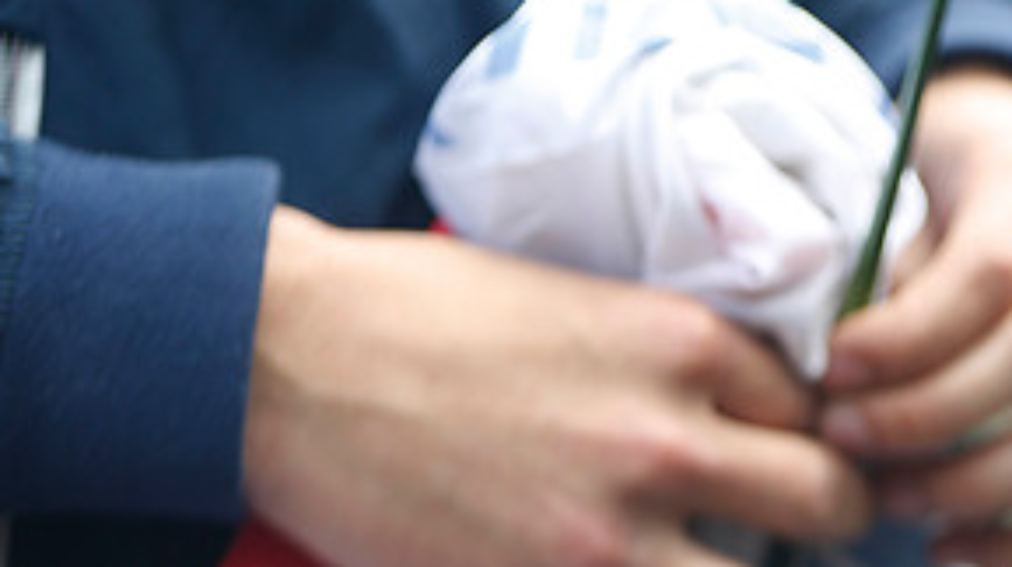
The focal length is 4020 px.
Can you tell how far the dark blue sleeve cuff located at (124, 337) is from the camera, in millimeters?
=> About 942 millimeters.
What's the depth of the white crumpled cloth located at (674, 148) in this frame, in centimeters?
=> About 95.9 centimeters.
